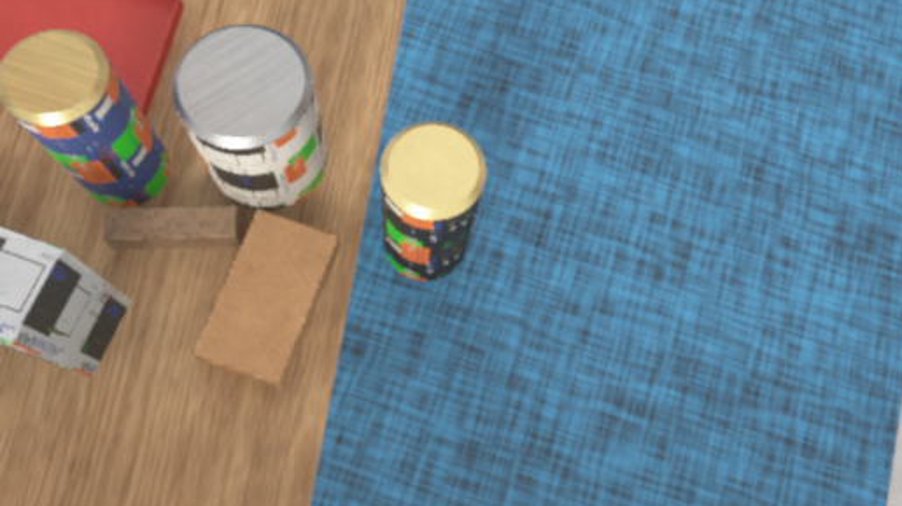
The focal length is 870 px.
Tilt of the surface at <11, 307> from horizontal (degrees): 0°
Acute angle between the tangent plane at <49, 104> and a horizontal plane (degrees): 1°
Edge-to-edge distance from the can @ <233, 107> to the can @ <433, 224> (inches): 2 in
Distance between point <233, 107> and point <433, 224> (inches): 5 in
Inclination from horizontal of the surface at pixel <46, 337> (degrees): 90°
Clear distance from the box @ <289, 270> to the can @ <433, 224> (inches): 1 in
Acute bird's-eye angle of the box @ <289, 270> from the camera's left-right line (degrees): 71°
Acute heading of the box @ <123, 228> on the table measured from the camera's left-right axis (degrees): 3°
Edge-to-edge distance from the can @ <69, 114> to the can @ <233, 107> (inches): 1 in
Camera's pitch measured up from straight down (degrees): 16°
